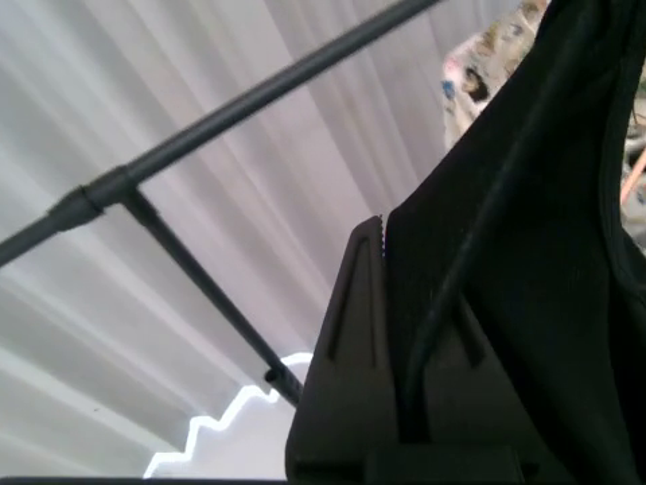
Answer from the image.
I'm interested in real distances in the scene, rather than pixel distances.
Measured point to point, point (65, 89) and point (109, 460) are 1.1m apart.
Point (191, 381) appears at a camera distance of 1.3m.
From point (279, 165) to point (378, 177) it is 0.3m.
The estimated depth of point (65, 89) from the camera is 0.8m.
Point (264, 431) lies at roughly 1.4m from the camera.
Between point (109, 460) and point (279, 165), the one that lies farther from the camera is point (109, 460).
